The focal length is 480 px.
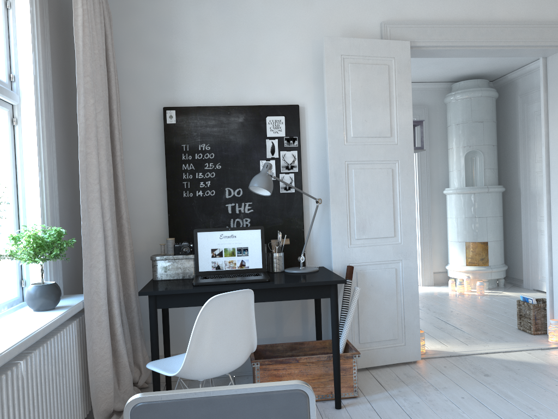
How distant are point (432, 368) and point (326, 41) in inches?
94.9

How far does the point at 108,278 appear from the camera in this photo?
8.76 feet

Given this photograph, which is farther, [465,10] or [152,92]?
[465,10]

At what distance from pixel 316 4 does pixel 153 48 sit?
121 cm

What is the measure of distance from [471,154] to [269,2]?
3.96 m

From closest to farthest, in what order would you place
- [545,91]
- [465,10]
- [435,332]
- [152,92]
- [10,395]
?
[10,395], [152,92], [465,10], [545,91], [435,332]

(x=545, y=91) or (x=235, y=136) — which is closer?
(x=235, y=136)

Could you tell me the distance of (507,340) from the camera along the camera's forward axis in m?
4.04

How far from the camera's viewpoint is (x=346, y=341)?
3.19 metres

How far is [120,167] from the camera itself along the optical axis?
3.05 m

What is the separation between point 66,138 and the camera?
292 centimetres

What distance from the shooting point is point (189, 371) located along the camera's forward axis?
2.14m

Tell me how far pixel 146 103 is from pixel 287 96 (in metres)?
1.00

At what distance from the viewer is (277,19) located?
3460mm

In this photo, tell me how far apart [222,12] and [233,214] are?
143 cm

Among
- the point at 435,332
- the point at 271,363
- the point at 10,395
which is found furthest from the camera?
the point at 435,332

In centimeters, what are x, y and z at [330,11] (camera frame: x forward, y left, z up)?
(350, -37, 150)

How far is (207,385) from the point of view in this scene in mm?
3280

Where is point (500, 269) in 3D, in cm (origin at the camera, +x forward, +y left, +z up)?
(622, -285, -66)

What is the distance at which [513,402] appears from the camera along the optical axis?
280 centimetres

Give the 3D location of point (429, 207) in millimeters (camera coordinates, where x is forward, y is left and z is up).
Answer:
(6722, -2096, 158)

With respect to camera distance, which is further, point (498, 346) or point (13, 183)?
point (498, 346)

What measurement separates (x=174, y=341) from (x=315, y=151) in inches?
66.5
